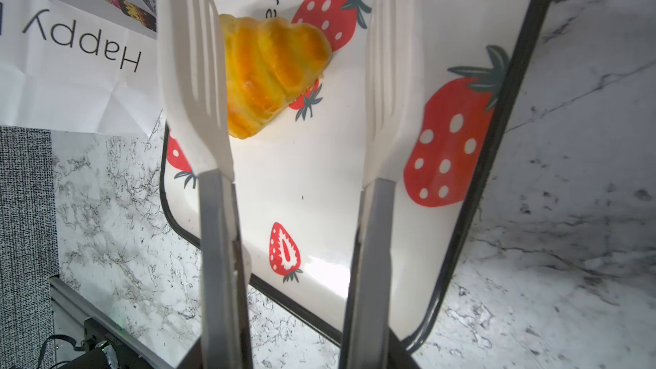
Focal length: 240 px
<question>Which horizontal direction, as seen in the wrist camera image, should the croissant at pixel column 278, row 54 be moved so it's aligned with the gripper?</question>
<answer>right</answer>
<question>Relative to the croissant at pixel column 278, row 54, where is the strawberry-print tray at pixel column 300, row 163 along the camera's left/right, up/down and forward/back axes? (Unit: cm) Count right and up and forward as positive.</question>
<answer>(1.3, -6.1, 3.5)</answer>
